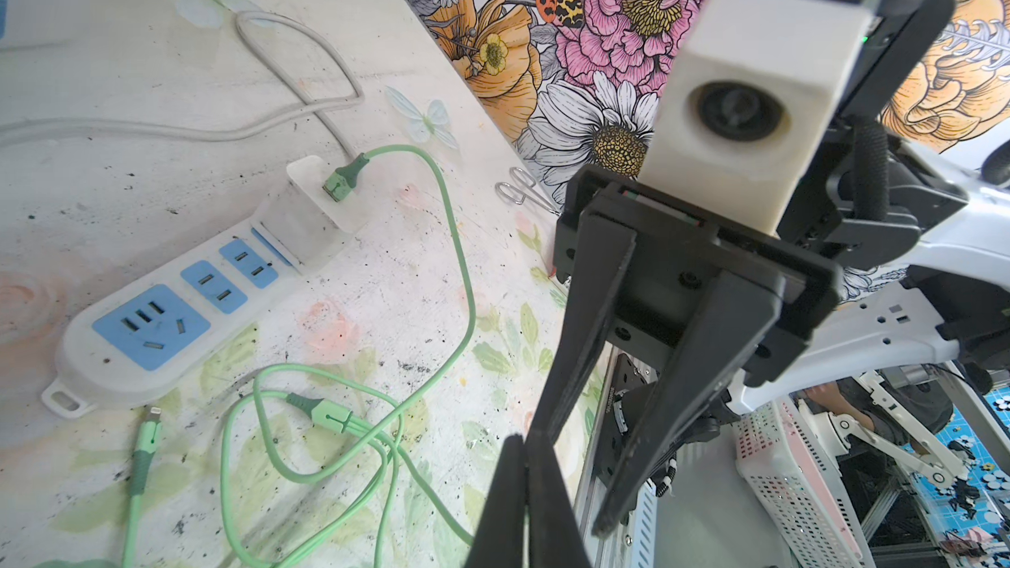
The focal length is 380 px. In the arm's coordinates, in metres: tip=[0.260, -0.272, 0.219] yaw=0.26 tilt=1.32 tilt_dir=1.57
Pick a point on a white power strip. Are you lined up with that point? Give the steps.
White power strip: at (137, 339)
Where the gripper would land, going straight down: (247, 542)
Offset right in the picture ≈ -0.091 m
Offset up in the picture ≈ 0.072 m
Picture right, in the arm's axes = (cos(yaw), sin(yaw)) = (cos(0.26), sin(0.26)) = (0.966, 0.257)
Picture up, in the arm's axes = (-sin(yaw), cos(yaw)) = (-0.257, 0.966)
Move = offset right * picture right + offset up * picture up = -0.091 * (0.966, 0.257) + 0.072 * (-0.257, 0.966) = (-0.106, 0.046) m
Goal = tip + move = (0.260, -0.272) + (-0.106, 0.046) = (0.154, -0.226) m
Distance to move = sqrt((-0.106)^2 + 0.046^2) = 0.116 m
Lined up (within 0.02 m)? 0.116 >= 0.02, so no
